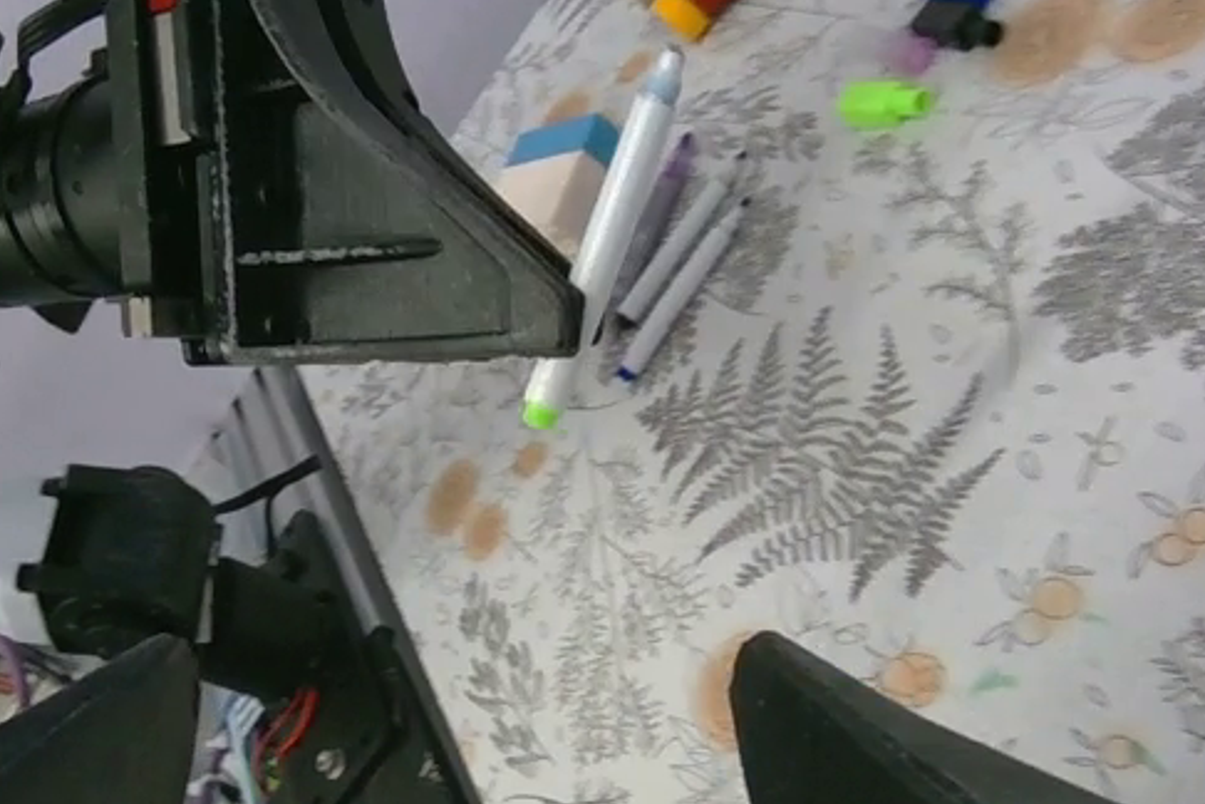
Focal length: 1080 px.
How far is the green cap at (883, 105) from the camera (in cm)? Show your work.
Actual span ≈ 3.4 cm
Edges: (836, 105), (931, 105)
Apparent span = 931 − 836 = 95 px
Distance = focal length × actual span / apparent span = 1080 × 3.4 / 95 = 38.7 cm
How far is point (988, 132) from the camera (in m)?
0.35
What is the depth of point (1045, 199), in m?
0.33
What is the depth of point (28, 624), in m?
0.46
